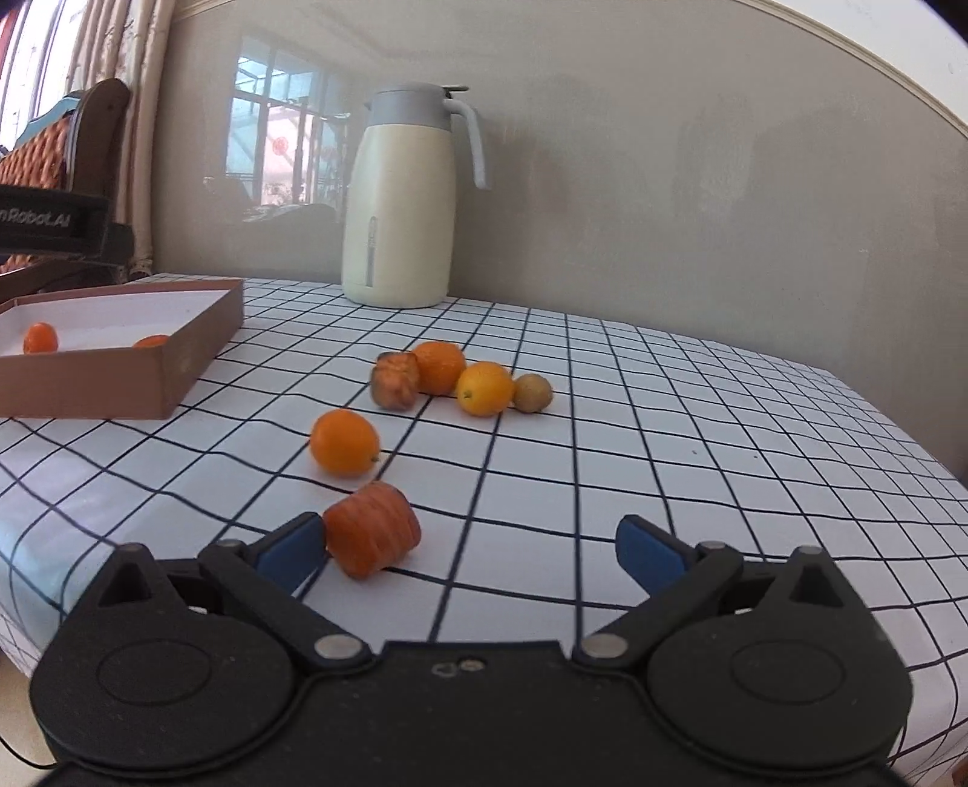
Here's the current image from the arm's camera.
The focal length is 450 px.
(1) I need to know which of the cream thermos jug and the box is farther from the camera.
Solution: cream thermos jug
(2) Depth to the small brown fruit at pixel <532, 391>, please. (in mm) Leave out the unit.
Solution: 283
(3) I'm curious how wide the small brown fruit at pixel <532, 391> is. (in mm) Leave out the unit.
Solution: 25
